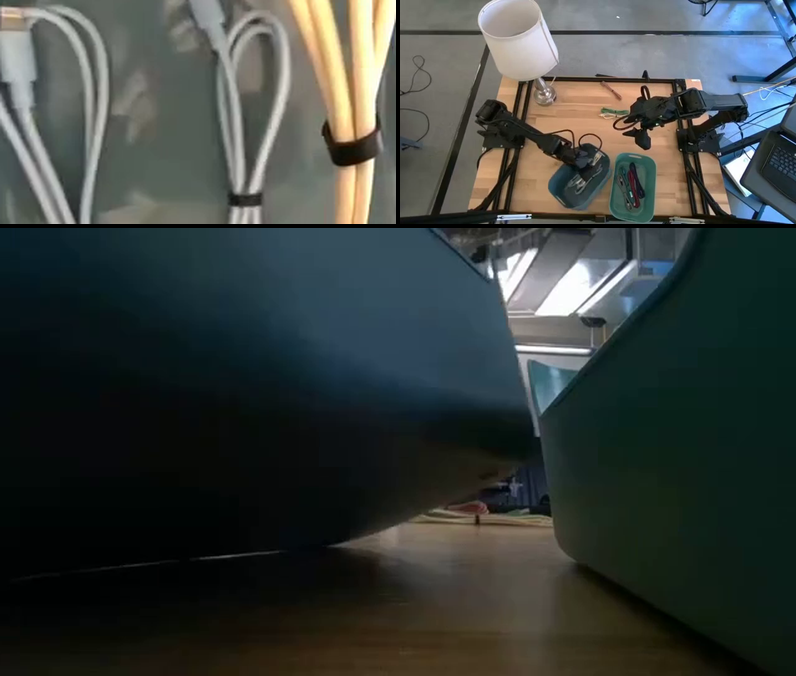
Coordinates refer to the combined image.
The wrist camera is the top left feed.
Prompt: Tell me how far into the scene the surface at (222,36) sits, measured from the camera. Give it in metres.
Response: It's 0.187 metres away.

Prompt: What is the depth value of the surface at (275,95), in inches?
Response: Looks like 7.7 inches.

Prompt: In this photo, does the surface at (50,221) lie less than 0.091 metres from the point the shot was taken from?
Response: no

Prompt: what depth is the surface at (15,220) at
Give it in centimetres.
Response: Around 17.7 centimetres.

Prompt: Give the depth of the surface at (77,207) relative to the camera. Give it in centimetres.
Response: Roughly 18.0 centimetres.

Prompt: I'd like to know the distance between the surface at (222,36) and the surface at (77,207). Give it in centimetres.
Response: It's about 8.6 centimetres.

